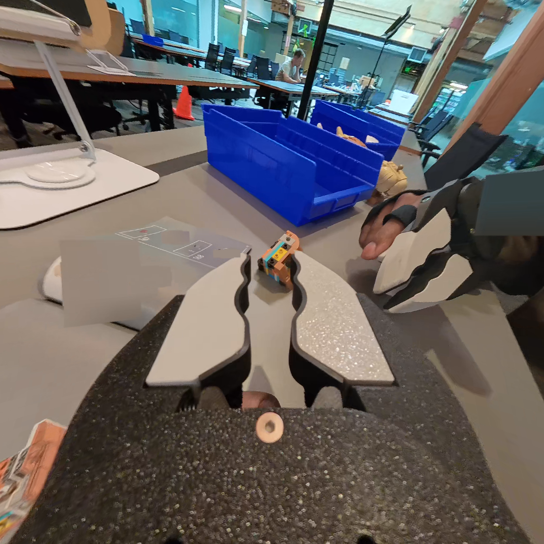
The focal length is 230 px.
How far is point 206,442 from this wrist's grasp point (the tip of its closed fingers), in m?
0.107

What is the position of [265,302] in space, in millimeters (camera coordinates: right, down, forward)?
(-7, 33, 245)

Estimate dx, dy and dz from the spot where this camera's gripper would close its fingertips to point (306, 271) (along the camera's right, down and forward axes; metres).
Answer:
(0.017, 0.009, -0.036)

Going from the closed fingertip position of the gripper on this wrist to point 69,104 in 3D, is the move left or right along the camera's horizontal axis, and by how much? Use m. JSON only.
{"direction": "left", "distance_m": 0.299}

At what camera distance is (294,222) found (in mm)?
372

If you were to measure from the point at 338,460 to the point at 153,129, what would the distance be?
9.086 feet

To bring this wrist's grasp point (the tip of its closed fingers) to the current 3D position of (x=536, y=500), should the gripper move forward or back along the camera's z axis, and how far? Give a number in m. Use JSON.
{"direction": "forward", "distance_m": 0.020}

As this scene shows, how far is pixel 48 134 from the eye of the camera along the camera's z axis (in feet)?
5.688

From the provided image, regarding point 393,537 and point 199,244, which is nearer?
point 393,537

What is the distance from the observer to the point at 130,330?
0.181m

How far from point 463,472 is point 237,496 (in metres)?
0.045

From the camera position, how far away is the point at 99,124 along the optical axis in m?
1.720

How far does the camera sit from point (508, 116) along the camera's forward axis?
1.228 metres

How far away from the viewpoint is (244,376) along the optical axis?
3.03 inches

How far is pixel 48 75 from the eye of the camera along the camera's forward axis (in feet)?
3.669

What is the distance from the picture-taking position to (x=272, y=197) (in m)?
0.382

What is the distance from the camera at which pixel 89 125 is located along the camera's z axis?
1.682 meters

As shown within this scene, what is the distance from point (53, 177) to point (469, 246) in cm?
49.4

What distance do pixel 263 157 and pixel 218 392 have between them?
0.362 metres

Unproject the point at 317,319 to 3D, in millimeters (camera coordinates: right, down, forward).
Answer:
(16, 17, 82)

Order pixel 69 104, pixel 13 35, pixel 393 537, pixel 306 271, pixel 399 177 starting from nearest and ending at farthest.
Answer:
pixel 393 537, pixel 306 271, pixel 13 35, pixel 69 104, pixel 399 177

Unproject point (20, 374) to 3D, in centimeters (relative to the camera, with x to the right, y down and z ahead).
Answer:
(-15.8, 6.4, 14.3)

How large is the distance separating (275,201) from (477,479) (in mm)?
375

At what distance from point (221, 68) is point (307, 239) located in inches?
245.66

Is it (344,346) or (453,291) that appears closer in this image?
(344,346)

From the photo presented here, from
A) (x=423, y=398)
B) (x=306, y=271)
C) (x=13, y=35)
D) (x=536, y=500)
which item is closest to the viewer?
(x=423, y=398)

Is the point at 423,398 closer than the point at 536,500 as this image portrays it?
Yes
